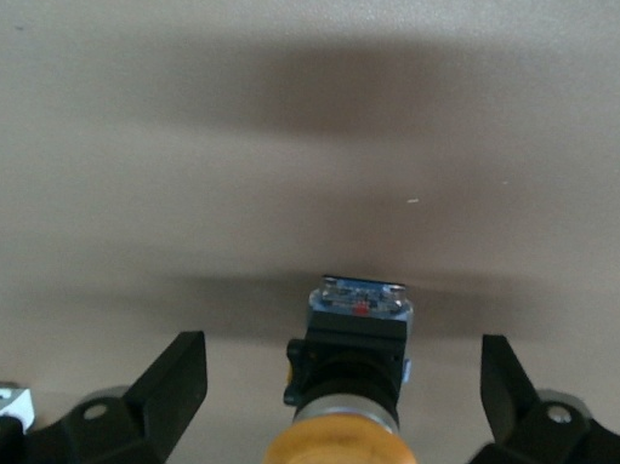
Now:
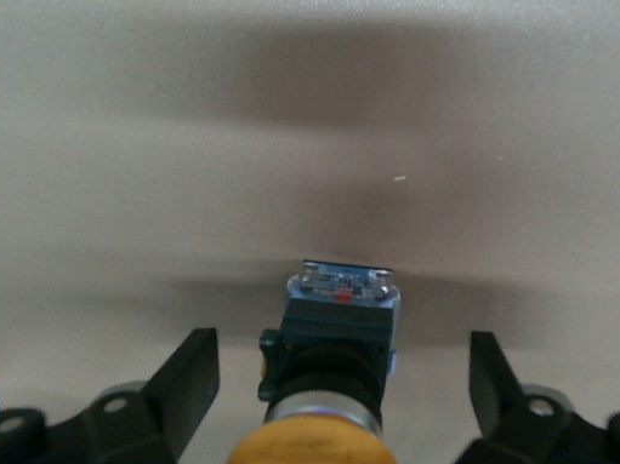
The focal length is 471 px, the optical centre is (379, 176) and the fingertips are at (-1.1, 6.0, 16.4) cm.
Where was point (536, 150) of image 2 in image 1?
[538, 163]
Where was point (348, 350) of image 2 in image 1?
[367, 358]
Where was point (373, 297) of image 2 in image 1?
[388, 310]
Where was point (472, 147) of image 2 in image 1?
[478, 161]
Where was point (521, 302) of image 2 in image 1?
[525, 304]
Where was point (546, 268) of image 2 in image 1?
[550, 274]
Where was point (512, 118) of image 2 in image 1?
[515, 133]
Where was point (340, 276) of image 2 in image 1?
[357, 291]
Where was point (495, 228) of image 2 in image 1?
[501, 237]
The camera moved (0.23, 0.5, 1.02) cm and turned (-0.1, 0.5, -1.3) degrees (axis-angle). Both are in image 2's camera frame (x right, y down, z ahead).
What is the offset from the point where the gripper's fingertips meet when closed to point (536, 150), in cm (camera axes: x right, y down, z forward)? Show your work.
Match in image 1: (538, 163)
Lens distortion: small
With the camera's turn undone = (538, 163) rotated by (0.1, -0.5, 1.3) degrees = (534, 166)
Parallax in y = 166 - 150 = 16 px
Pixels from centre = 166 - 176 = -10 px
Depth = (focal length × move down - pixels from centre × move ahead) / parallax = (471 × 0.5 - (-10) × 1.02) / 16 = (235.5 - (-10.2)) / 16 = 245.7 / 16 = 15.4 cm
Right of the camera = (x - centre x) × depth / focal length = (536 - 379) × 15.4 / 471 = 5.1 cm
Down from the camera = (y - centre y) × depth / focal length = (150 - 176) × 15.4 / 471 = -0.9 cm
From the fingertips = (right, down, depth) - fingertips = (5.1, -0.9, 15.4) - (-1.1, 6.0, 16.4) = (6.2, -6.9, -1.0) cm
Between the fingers? no
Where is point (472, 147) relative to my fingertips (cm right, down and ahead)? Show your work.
Match in image 1: (478, 161)
Lens distortion: small, but the parallax is too slight for a reliable depth
Depth by eye ≈ 15.4 cm
Right of the camera = (x - centre x) × depth / focal length = (472 - 379) × 15.4 / 471 = 3.0 cm
Down from the camera = (y - centre y) × depth / focal length = (147 - 176) × 15.4 / 471 = -0.9 cm
From the fingertips = (right, down, depth) - fingertips = (3.0, -0.9, 15.4) - (-1.1, 6.0, 16.4) = (4.1, -6.9, -1.0) cm
Between the fingers? no
